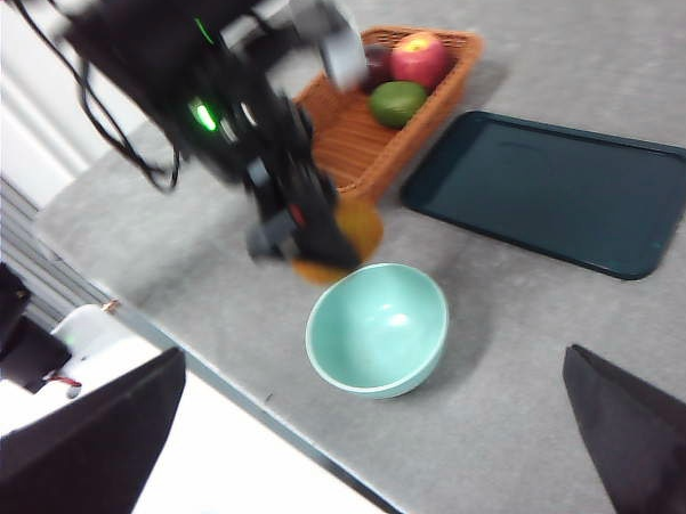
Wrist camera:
**In relation to the bowl near <377, 326>, is the black tray near <589, 200> right or left in the image?**
right

**vertically in the picture, does the bowl near <377, 326> go down or up to reach the black tray near <589, 200>?**
up

